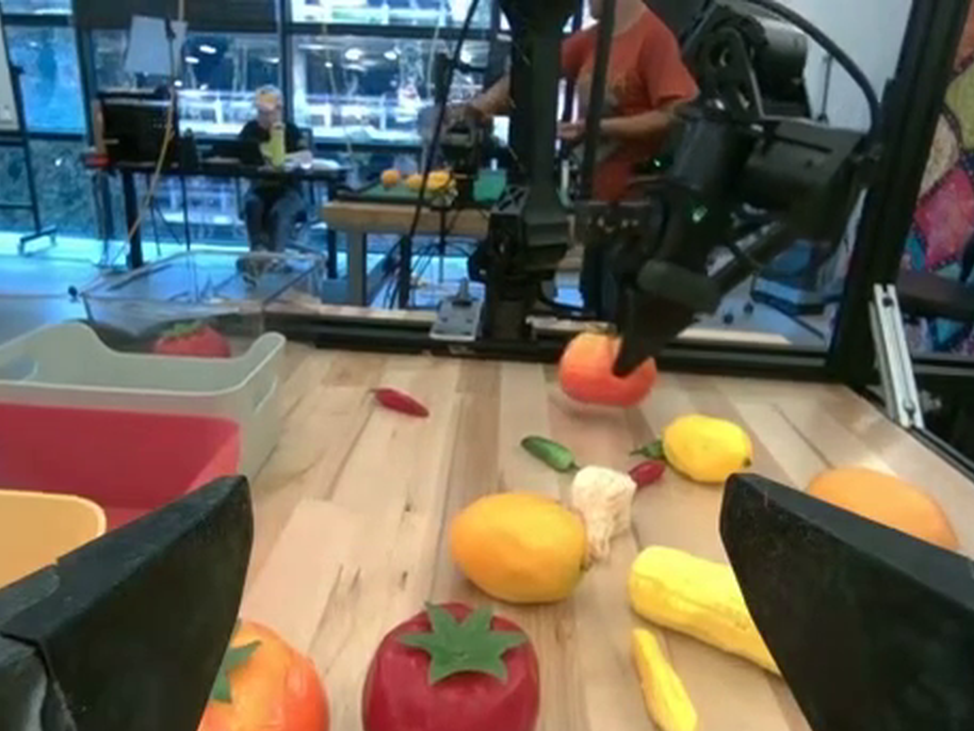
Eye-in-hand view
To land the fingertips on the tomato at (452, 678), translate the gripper 0.1 centimetres left, 11.9 centimetres down and 9.2 centimetres forward.
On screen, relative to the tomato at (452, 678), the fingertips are higher.
